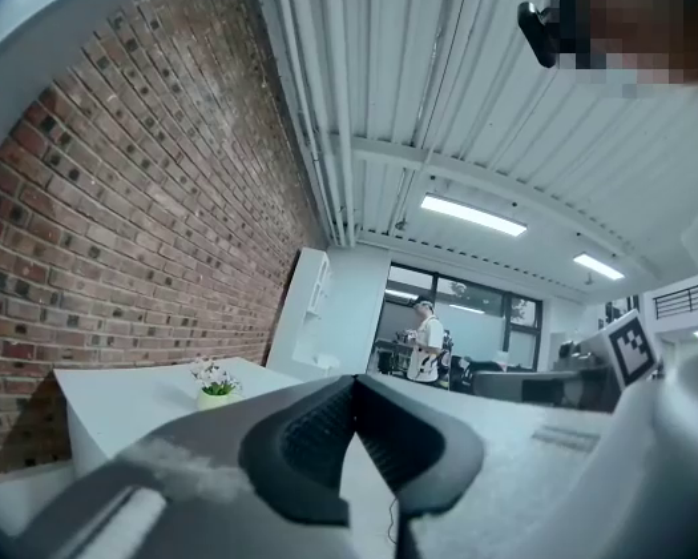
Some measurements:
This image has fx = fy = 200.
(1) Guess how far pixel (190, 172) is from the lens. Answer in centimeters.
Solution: 65
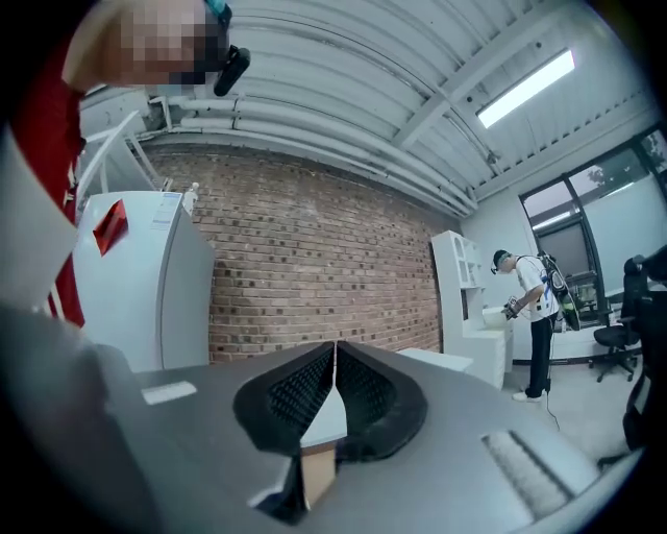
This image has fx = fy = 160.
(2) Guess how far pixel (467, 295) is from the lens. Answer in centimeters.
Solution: 169
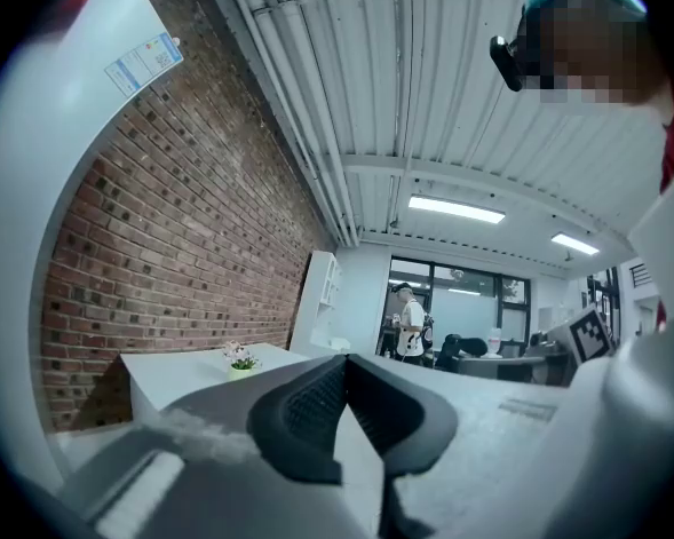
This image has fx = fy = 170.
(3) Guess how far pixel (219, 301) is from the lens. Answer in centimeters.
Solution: 98
